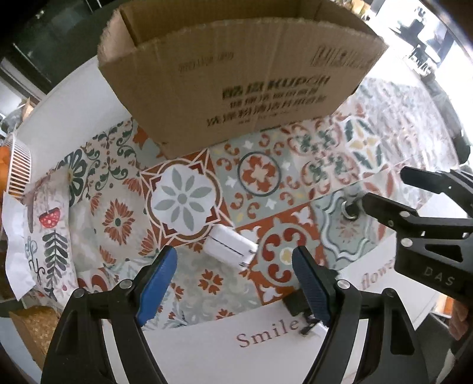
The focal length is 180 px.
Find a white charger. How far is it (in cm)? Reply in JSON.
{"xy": [231, 246], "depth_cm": 15.4}
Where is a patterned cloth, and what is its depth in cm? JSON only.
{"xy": [183, 201], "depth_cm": 20.3}
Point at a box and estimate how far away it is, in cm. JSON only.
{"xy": [236, 73], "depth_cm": 10.1}
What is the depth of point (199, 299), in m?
0.19
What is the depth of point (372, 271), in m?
0.20
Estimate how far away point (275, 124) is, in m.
0.20
